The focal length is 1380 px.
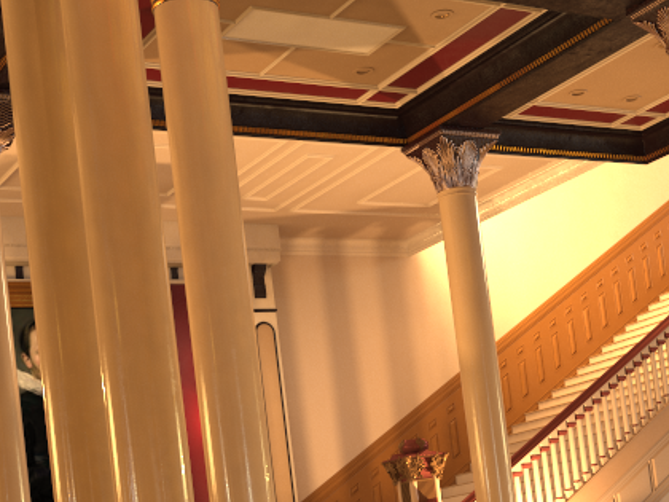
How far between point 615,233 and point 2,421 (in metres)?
12.2

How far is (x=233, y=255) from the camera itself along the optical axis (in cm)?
771

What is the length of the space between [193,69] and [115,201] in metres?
1.54

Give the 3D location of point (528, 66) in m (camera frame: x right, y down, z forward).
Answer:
(1.56, -1.48, 11.43)

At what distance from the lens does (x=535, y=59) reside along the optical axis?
1134 centimetres

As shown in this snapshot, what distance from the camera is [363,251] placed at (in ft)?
59.6

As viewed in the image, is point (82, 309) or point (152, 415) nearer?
point (152, 415)

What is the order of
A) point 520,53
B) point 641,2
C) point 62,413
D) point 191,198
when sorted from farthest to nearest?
point 520,53, point 641,2, point 191,198, point 62,413

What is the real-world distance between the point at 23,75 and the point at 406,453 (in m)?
6.79

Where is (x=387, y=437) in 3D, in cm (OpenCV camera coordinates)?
(71, 236, 1759)

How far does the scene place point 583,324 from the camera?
19.6m

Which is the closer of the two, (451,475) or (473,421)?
(473,421)

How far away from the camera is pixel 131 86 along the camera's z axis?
22.1 ft

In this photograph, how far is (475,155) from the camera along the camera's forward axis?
12.7 m

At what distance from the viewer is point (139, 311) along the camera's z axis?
254 inches

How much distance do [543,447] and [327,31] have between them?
17.1 feet

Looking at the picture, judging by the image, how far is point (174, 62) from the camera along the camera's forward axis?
26.0 ft

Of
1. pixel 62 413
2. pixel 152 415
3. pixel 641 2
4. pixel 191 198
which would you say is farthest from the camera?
pixel 641 2

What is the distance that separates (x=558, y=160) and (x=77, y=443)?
9373 mm

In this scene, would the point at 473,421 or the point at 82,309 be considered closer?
the point at 82,309

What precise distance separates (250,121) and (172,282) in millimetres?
4618

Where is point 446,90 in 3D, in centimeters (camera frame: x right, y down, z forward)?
(97, -138, 1234)

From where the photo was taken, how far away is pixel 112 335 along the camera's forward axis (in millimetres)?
6457
